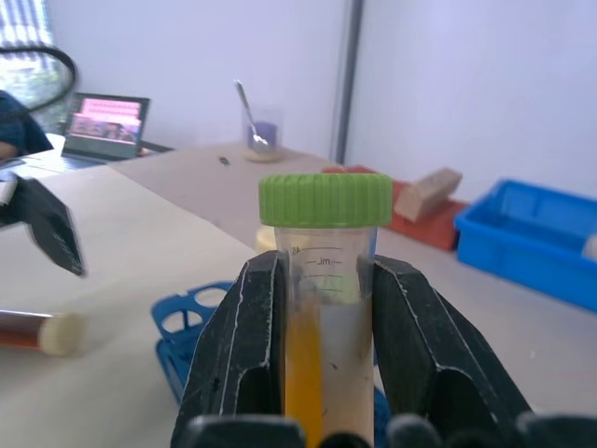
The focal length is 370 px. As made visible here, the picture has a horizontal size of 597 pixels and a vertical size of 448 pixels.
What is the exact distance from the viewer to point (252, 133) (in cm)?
79.4

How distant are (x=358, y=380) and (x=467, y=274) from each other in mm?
401

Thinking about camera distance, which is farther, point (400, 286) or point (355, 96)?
point (355, 96)

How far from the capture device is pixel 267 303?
71 mm

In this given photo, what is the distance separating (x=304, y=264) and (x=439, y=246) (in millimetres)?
451

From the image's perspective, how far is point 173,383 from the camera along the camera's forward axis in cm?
26.3

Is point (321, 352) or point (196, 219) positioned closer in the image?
point (321, 352)

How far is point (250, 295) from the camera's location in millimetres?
75

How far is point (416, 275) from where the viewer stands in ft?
0.269

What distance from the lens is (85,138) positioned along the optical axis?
43.04 inches

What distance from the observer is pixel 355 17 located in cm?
96.8

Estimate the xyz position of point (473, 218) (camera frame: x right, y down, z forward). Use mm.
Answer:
(239, -5, 494)

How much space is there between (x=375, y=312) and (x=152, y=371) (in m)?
0.247

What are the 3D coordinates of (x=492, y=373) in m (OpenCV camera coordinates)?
(0.031, 0.024, 0.059)

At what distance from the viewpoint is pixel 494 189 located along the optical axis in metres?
0.571

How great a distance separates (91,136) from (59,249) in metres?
1.080

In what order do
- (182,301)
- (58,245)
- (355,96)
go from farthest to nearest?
(355,96)
(182,301)
(58,245)
